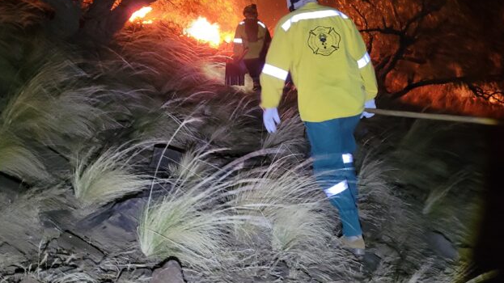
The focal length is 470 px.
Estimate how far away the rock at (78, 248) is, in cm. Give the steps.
Opposite edges: (59, 235), (103, 259)
True size: about 30.0 cm
Size in pixels = sqrt((103 - 59)^2 + (259 - 235)^2) = 50 px
Distance = focal length * true size / size in pixels = 470 * 30.0 / 50 = 282.0 cm
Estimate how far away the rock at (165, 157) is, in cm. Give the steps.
Opposite edges: (151, 157), (182, 157)
True size: about 27.7 cm
Size in pixels = 182 - 151 = 31 px
Distance = focal length * true size / size in pixels = 470 * 27.7 / 31 = 420.0 cm
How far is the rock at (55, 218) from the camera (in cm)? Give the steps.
Opposite edges: (39, 214), (75, 223)
True size: about 23.2 cm
Size in pixels = sqrt((75 - 39)^2 + (223 - 214)^2) = 37 px
Distance = focal length * true size / size in pixels = 470 * 23.2 / 37 = 294.7 cm
